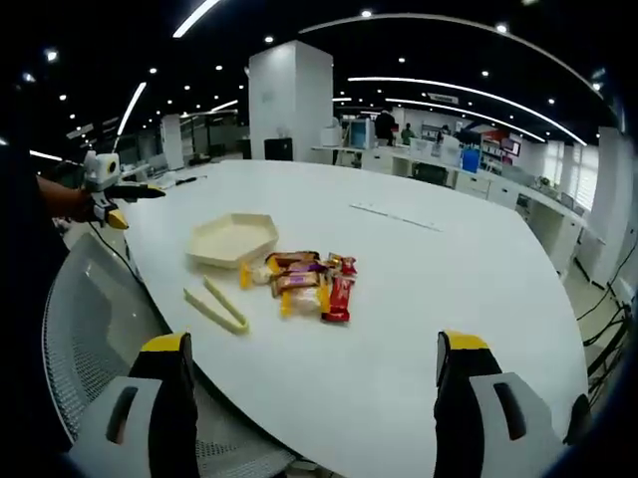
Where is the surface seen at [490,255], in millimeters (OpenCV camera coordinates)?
(448, 32, 399)

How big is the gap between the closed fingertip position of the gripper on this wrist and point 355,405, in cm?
12.5

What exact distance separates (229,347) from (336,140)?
9.565ft

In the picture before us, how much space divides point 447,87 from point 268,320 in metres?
6.334

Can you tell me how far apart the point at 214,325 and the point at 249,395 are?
12.1cm

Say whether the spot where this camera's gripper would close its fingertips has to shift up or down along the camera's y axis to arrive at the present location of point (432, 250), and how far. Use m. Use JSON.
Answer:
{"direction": "up", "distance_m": 0.039}

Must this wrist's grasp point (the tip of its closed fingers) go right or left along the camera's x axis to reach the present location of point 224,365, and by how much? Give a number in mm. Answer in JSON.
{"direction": "left", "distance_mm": 120}

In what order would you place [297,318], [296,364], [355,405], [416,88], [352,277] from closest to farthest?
[355,405], [296,364], [297,318], [352,277], [416,88]

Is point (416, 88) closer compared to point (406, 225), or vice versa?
point (406, 225)

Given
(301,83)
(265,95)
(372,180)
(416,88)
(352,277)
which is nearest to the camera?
(352,277)

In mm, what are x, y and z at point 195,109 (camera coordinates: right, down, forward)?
(-3451, -3886, 4461)

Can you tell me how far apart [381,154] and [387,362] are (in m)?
2.474

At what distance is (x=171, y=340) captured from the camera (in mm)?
79

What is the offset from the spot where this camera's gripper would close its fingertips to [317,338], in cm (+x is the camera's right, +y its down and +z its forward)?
(-0.8, 6.6, 12.2)

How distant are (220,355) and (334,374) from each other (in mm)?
141

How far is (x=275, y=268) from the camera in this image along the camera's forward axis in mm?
354

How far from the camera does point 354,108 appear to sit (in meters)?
5.379

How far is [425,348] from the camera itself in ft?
0.729

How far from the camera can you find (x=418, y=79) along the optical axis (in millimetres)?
3286

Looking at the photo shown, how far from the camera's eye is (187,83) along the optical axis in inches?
127.56

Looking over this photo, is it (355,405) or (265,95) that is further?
(265,95)

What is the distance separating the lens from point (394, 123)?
3.739 m

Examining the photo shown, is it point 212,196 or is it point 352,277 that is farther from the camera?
point 212,196

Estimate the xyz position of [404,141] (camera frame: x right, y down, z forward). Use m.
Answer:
(2.549, -2.902, 5.158)

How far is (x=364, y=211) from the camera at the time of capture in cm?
61.4

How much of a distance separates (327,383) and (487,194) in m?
2.477

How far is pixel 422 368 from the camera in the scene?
19.6 centimetres
